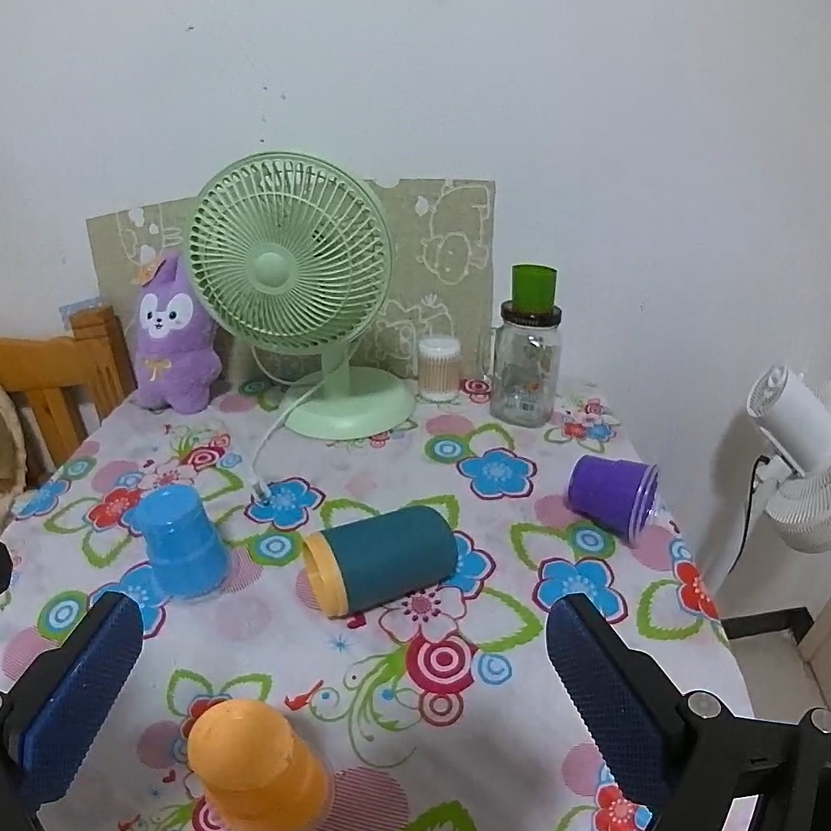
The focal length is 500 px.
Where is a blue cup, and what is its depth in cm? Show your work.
Location: (187, 551)
Opposite edges: (163, 486), (202, 594)
Apparent span = sqrt((202 - 163)^2 + (594 - 486)^2) = 115 px
Real span ≈ 9.2 cm
Distance from the camera = focal length * real span / apparent span = 500 * 9.2 / 115 = 40.0 cm
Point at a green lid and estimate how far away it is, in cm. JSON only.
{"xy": [533, 281], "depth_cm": 49.8}
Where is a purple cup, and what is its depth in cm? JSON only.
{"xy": [614, 492], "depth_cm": 38.7}
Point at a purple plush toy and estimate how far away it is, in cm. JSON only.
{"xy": [178, 365], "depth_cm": 64.3}
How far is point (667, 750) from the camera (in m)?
0.056
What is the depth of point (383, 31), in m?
0.456
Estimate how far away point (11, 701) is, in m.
0.064
